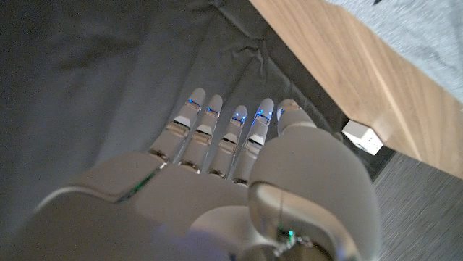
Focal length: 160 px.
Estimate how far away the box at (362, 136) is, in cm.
50.7
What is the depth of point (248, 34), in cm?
32.5
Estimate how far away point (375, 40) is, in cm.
21.2
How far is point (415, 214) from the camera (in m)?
1.17
